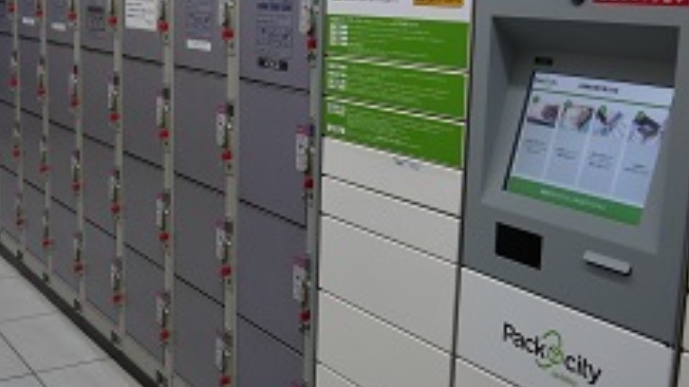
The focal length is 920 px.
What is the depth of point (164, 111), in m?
3.01
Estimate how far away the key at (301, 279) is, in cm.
237.2
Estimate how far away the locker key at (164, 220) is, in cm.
305.1
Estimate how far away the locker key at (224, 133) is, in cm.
263.6
